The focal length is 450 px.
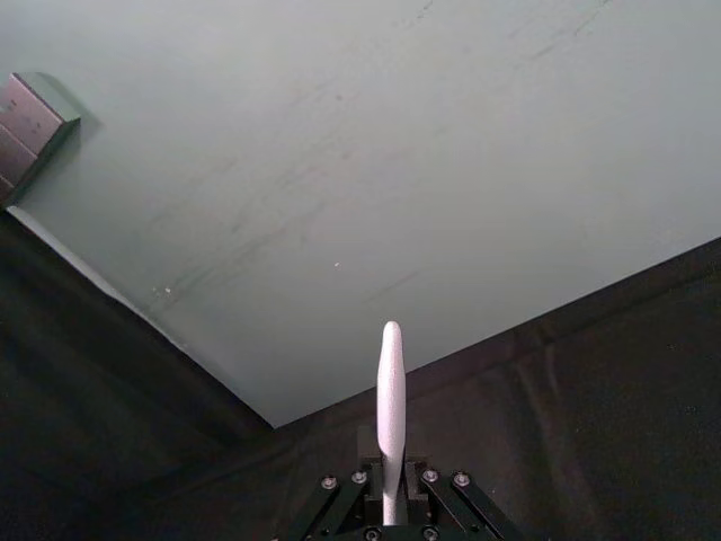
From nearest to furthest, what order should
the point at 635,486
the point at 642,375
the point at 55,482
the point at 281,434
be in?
the point at 635,486
the point at 642,375
the point at 281,434
the point at 55,482

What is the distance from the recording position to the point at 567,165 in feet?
2.06

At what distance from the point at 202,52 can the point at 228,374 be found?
0.64 m

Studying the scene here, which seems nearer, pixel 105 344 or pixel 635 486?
pixel 635 486

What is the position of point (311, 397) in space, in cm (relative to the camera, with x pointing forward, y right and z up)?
(96.6, -10.5, -27.5)

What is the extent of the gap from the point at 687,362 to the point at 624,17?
44.8cm

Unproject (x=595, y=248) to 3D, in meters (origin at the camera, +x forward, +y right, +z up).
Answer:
(0.691, 0.369, 0.035)

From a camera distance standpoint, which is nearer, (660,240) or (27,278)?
(660,240)

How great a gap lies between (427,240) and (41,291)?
0.70 metres

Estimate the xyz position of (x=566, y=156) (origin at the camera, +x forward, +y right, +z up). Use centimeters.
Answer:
(62.3, 29.2, 16.3)

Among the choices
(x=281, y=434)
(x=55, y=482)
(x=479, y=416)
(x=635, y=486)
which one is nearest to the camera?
(x=635, y=486)

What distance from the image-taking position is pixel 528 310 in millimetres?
770

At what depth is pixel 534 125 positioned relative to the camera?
60.7 centimetres

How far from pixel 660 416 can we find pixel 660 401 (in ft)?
0.03

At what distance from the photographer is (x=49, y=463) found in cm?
78.4

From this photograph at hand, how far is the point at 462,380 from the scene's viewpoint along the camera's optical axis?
407 mm

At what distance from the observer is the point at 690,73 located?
21.61 inches

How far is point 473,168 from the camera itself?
2.138 ft

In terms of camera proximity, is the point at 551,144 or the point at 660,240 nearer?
the point at 551,144

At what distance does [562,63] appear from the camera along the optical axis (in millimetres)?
563

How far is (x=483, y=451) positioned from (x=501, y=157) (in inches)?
17.25

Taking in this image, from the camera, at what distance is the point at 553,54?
559mm

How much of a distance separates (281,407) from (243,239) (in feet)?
1.40
